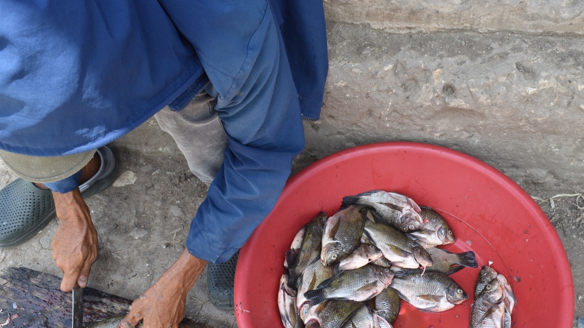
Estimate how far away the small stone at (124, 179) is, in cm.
295.9
